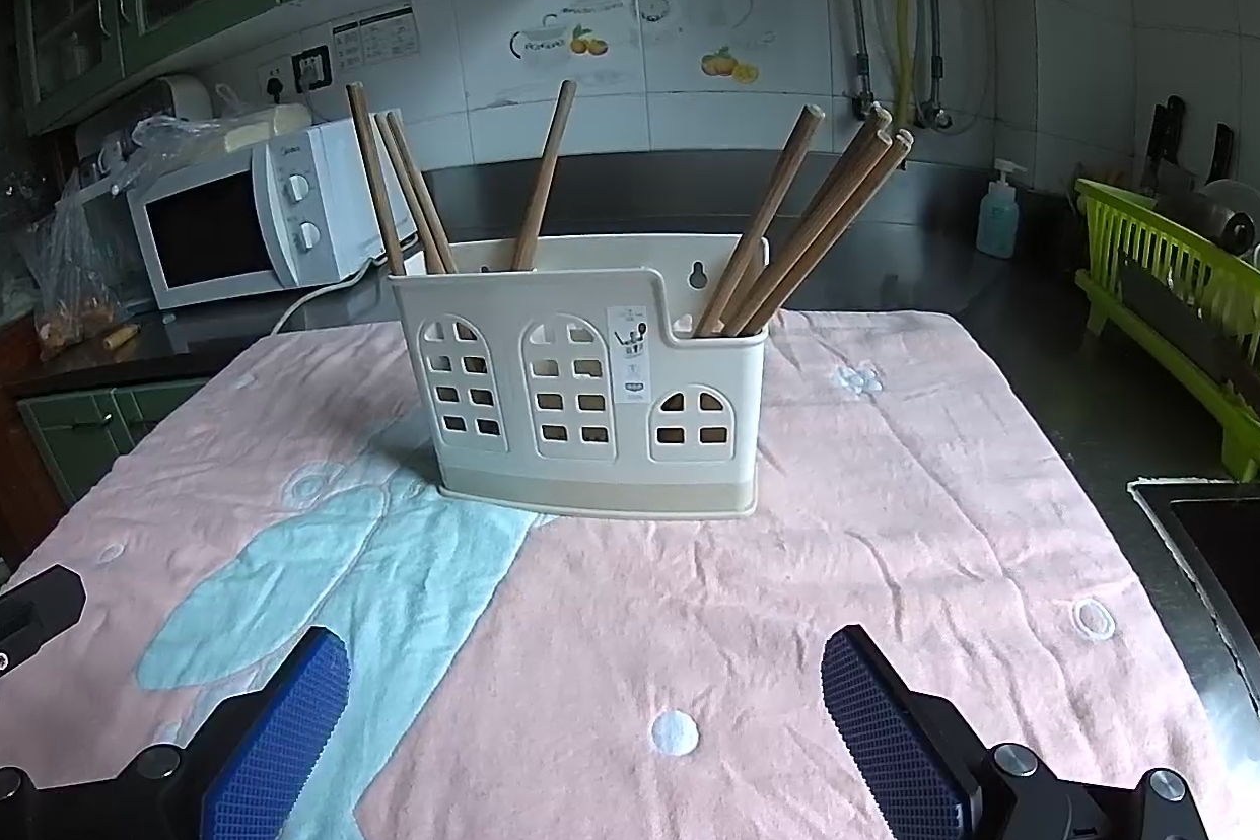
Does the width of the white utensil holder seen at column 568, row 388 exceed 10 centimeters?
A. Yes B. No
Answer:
A
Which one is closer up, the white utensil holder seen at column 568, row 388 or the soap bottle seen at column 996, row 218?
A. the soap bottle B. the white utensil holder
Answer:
B
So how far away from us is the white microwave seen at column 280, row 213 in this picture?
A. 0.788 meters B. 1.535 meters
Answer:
A
